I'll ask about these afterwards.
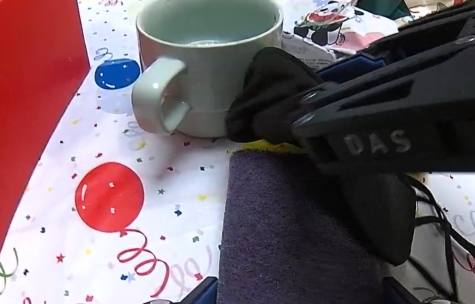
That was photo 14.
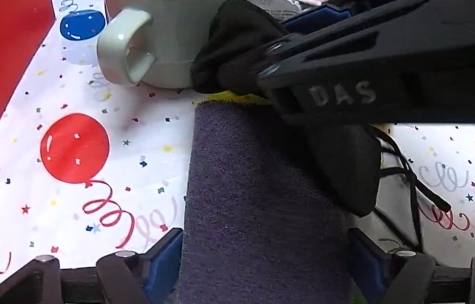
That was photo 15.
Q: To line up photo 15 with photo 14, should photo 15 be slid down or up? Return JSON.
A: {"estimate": "down"}
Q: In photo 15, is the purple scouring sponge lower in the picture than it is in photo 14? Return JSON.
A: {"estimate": "no"}
